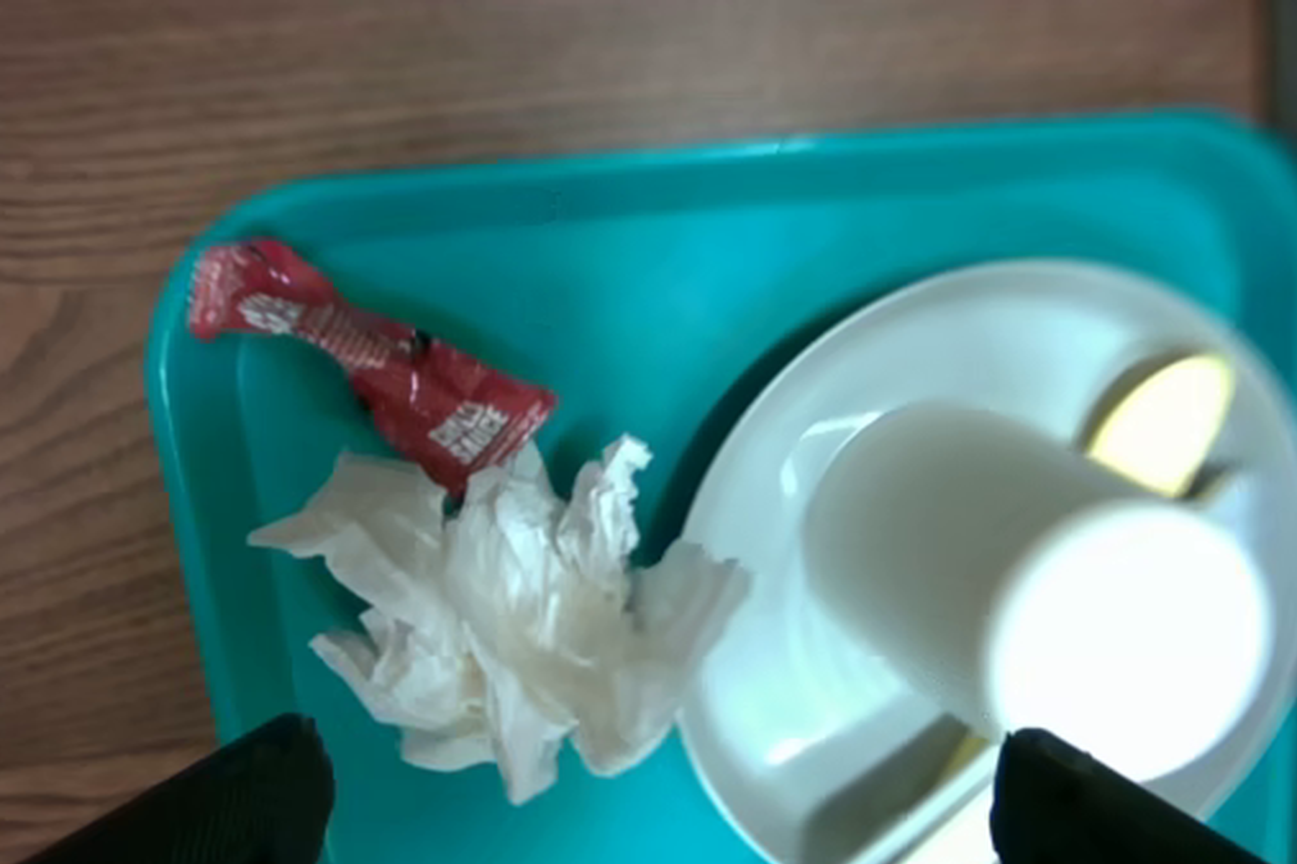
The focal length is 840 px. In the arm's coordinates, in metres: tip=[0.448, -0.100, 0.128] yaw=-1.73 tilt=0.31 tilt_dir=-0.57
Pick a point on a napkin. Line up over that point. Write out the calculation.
Napkin: pixel (534, 644)
Spot straight below the gripper: (606, 538)
Offset right in the picture ≈ -0.017 m
Offset up in the picture ≈ -0.022 m
Picture right, in the arm's axes = (cos(yaw), sin(yaw)) = (cos(-1.73), sin(-1.73)) = (-0.159, -0.987)
Picture up, in the arm's axes = (-sin(yaw), cos(yaw)) = (0.987, -0.159)
Move = offset right * picture right + offset up * picture up = -0.017 * (-0.159, -0.987) + (-0.022) * (0.987, -0.159) = (-0.019, 0.020) m
Target = tip + move = (0.448, -0.100) + (-0.019, 0.020) = (0.429, -0.080) m
Length of the move = sqrt((-0.019)^2 + 0.020^2) = 0.028 m
Lined up to begin with (within 0.02 m)? 0.028 >= 0.02, so no
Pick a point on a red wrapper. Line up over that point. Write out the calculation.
Red wrapper: pixel (460, 411)
Spot straight below the gripper: (606, 538)
Offset right in the picture ≈ -0.034 m
Offset up in the picture ≈ 0.027 m
Picture right, in the arm's axes = (cos(yaw), sin(yaw)) = (cos(-1.73), sin(-1.73)) = (-0.159, -0.987)
Picture up, in the arm's axes = (-sin(yaw), cos(yaw)) = (0.987, -0.159)
Move = offset right * picture right + offset up * picture up = -0.034 * (-0.159, -0.987) + 0.027 * (0.987, -0.159) = (0.032, 0.029) m
Target = tip + move = (0.448, -0.100) + (0.032, 0.029) = (0.480, -0.071) m
Length of the move = sqrt(0.032^2 + 0.029^2) = 0.043 m
Lined up to begin with (within 0.02 m)? 0.043 >= 0.02, so no
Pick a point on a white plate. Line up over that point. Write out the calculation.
White plate: pixel (818, 742)
Spot straight below the gripper: (606, 538)
Offset right in the picture ≈ 0.062 m
Offset up in the picture ≈ -0.069 m
Picture right, in the arm's axes = (cos(yaw), sin(yaw)) = (cos(-1.73), sin(-1.73)) = (-0.159, -0.987)
Picture up, in the arm's axes = (-sin(yaw), cos(yaw)) = (0.987, -0.159)
Move = offset right * picture right + offset up * picture up = 0.062 * (-0.159, -0.987) + (-0.069) * (0.987, -0.159) = (-0.078, -0.050) m
Target = tip + move = (0.448, -0.100) + (-0.078, -0.050) = (0.370, -0.150) m
Length of the move = sqrt((-0.078)^2 + (-0.050)^2) = 0.093 m
Lined up to begin with (within 0.02 m)? 0.093 >= 0.02, so no
